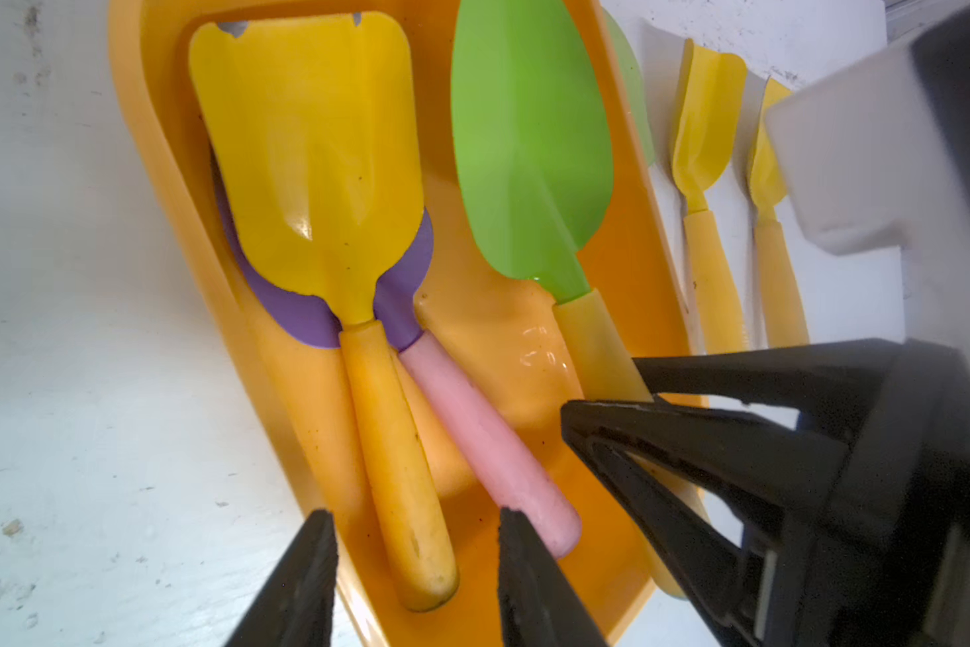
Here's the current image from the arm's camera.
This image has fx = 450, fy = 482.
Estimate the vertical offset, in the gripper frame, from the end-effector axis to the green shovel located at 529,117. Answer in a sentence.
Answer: In the wrist camera image, the vertical offset of the green shovel located at 529,117 from the gripper's pointing line is 6.8 cm up.
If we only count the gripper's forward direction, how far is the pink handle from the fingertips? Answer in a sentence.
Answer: The approach depth from the fingertips to the pink handle is about 6.2 cm.
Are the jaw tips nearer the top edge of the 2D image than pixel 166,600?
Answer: Yes.
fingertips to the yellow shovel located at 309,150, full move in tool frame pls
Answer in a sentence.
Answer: To bring the fingertips to the yellow shovel located at 309,150, the gripper must move 3.6 cm left, 6.0 cm up and 7.5 cm forward.
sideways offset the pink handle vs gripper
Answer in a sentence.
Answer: The horizontal offset in the image from the tool tip to the pink handle is 2.0 cm right.
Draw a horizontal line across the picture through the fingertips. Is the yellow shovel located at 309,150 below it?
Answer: No.
